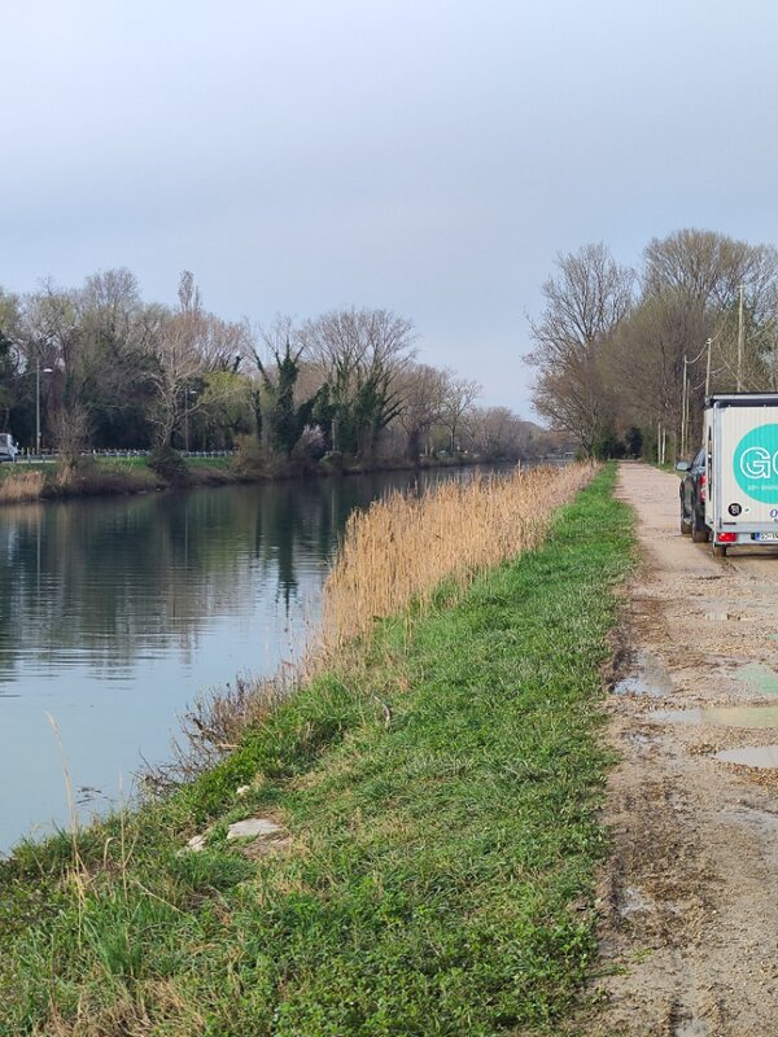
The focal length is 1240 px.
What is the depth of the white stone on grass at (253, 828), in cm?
725.4
